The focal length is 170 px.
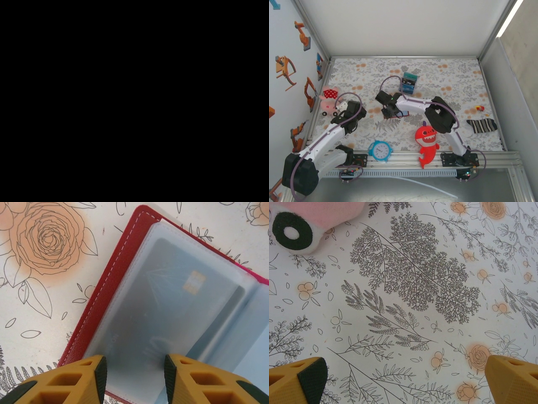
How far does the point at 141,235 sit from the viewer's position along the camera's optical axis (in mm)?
86

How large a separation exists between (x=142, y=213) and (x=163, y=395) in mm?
104

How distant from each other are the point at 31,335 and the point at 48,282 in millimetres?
35

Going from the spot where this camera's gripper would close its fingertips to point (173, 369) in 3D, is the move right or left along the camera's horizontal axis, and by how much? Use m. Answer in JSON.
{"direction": "right", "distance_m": 0.017}

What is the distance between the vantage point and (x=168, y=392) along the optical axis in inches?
3.37

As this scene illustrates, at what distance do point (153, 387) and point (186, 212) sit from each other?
101mm

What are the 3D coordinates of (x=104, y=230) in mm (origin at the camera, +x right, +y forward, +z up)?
(-17, 90, 39)

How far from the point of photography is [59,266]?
9.3cm

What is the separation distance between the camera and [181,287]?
0.284 feet

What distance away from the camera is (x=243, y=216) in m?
0.087

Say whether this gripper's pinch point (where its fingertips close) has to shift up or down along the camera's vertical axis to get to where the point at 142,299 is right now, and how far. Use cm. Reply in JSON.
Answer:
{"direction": "up", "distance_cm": 3.6}

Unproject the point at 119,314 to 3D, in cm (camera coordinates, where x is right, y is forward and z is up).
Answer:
(-0.9, 9.2, -0.7)

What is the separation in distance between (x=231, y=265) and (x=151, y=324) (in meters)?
0.052

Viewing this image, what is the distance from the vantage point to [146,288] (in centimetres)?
8.8

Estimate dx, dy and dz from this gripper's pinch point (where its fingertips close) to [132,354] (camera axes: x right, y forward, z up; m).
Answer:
(-0.002, 0.002, 0.004)

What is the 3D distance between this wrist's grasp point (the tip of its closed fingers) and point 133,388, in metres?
0.019

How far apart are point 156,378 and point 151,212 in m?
0.093

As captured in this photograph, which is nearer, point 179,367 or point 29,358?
point 179,367

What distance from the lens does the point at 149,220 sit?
0.279ft

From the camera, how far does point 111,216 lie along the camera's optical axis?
0.088m

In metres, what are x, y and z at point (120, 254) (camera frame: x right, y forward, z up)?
(-0.008, 0.089, 0.026)

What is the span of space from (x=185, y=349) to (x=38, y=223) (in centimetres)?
10.7

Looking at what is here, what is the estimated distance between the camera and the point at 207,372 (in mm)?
70

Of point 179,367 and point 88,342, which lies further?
point 88,342
